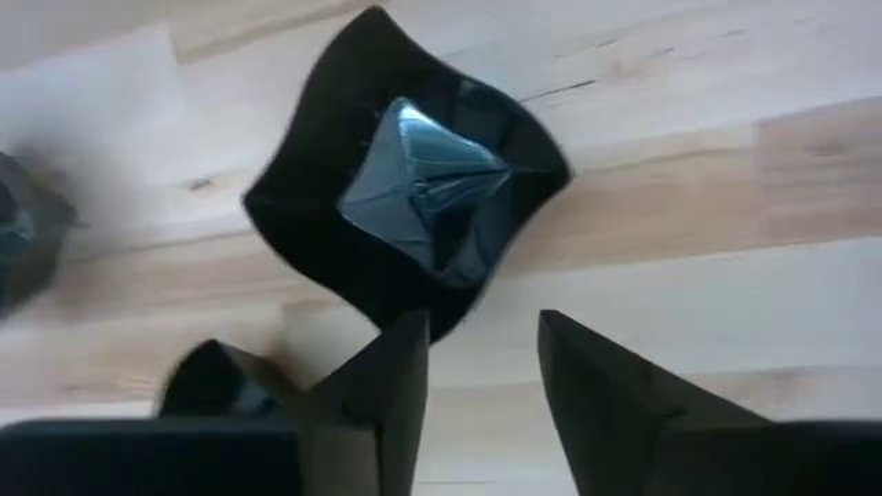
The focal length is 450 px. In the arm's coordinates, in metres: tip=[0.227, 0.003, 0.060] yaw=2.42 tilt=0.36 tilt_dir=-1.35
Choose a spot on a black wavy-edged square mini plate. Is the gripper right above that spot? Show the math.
Black wavy-edged square mini plate: at (418, 167)
Where the gripper would land: (523, 272)
Offset right in the picture ≈ -0.040 m
Offset up in the picture ≈ 0.041 m
Picture right, in the arm's axes = (cos(yaw), sin(yaw)) = (cos(2.42), sin(2.42)) = (-0.751, 0.661)
Picture up, in the arm's axes = (-sin(yaw), cos(yaw)) = (-0.661, -0.751)
Move = offset right · picture right + offset up · picture up = -0.040 · (-0.751, 0.661) + 0.041 · (-0.661, -0.751) = (0.003, -0.057) m
Target = tip + move = (0.227, 0.003) + (0.003, -0.057) = (0.230, -0.054) m
Length of the move = √(0.003² + (-0.057)²) = 0.057 m
Lined up (within 0.02 m)? 0.057 ≥ 0.02, so no
